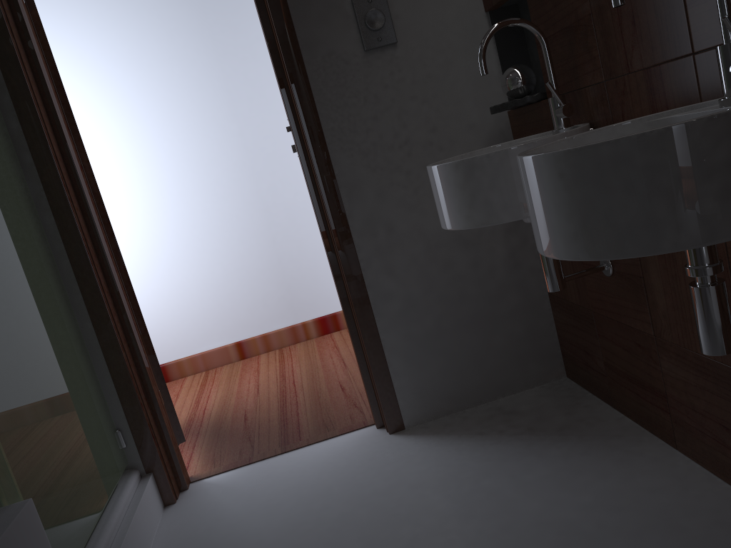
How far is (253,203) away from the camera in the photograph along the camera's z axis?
140 inches

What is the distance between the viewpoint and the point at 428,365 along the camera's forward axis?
217cm

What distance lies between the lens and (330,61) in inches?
78.1

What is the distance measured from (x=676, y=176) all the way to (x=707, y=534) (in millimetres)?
887

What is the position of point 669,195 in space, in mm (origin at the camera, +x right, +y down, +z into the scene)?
(400, -104, 832)

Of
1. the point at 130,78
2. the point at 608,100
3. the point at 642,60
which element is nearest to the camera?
the point at 642,60

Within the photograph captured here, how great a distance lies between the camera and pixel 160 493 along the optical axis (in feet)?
6.90

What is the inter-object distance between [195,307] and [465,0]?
2.30m

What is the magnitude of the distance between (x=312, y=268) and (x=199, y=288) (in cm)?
65

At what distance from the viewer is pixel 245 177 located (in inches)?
139

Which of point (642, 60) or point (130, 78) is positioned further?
point (130, 78)

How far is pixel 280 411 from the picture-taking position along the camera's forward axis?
2.68 metres

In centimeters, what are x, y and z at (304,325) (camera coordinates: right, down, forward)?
(-35, 30, 368)

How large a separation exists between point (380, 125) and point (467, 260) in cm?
54

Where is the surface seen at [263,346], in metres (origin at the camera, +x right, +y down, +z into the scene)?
(-0.59, 0.42, 3.66)

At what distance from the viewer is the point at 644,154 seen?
0.83 m

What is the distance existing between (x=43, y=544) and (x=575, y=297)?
5.11ft

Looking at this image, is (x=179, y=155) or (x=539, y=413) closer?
(x=539, y=413)

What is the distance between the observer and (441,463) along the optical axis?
1.90 meters

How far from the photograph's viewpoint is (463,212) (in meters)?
1.52

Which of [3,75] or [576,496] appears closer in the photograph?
[576,496]

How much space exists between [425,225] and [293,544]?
3.45 ft

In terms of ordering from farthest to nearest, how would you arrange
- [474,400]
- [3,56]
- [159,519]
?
[474,400] > [159,519] > [3,56]
